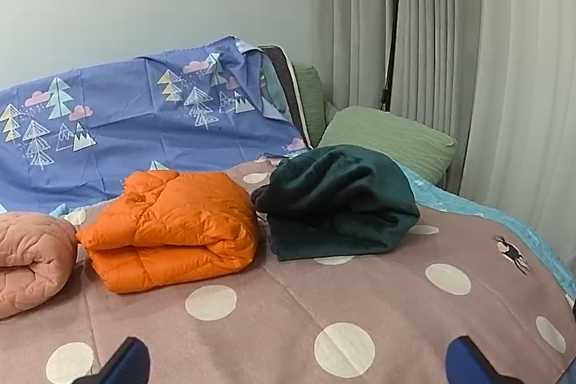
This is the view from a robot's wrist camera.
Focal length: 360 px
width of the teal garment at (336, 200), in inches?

6.6 inches

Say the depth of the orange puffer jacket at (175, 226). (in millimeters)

466 millimeters

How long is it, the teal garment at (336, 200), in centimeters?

25.1 centimeters

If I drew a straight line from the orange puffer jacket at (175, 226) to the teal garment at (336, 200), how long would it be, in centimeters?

24.2 centimeters

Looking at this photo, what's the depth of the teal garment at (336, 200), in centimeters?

55.2 centimeters

